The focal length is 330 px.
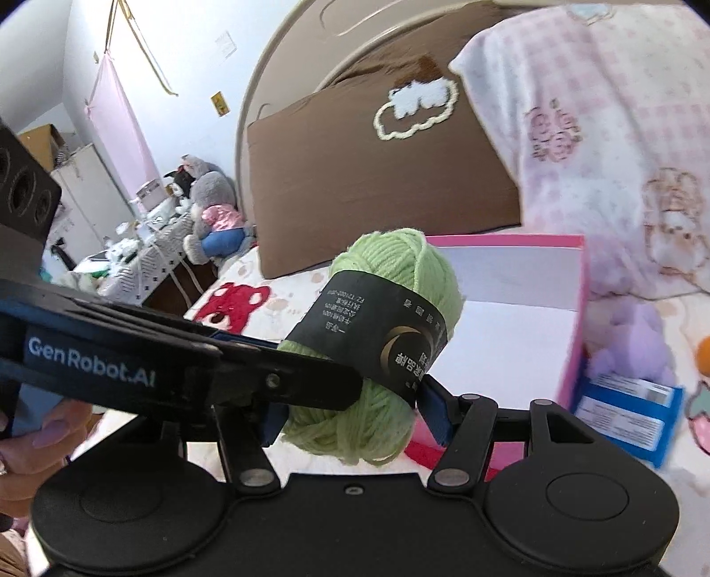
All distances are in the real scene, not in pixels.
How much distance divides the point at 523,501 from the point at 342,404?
7.5 centimetres

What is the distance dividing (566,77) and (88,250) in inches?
114.96

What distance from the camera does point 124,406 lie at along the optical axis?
0.217ft

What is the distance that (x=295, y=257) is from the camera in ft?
2.122

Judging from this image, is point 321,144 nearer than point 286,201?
Yes

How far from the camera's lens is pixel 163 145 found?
1.234m

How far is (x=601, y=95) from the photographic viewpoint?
0.740ft

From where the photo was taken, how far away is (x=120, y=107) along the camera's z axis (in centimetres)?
116.5

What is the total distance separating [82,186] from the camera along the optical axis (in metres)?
1.849

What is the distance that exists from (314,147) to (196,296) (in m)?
0.854

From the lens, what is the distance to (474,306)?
39.8cm

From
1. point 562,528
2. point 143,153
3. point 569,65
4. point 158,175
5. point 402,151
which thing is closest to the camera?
point 562,528

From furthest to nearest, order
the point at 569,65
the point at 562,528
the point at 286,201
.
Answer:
the point at 286,201 > the point at 569,65 > the point at 562,528

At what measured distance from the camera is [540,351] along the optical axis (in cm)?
31.3

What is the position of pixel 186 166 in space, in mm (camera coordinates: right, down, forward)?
(-680, -575, 1138)

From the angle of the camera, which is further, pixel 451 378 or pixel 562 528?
pixel 451 378

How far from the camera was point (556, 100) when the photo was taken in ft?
0.864

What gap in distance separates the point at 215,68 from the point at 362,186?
2.436ft

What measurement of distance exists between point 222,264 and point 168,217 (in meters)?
0.436

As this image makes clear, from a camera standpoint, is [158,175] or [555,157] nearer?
[555,157]

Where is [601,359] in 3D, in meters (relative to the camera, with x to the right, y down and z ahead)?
(0.225, 0.047, 0.238)

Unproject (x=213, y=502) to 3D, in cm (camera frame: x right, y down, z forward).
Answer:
(-2.5, 3.5, 4.8)

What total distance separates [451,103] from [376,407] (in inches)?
16.82
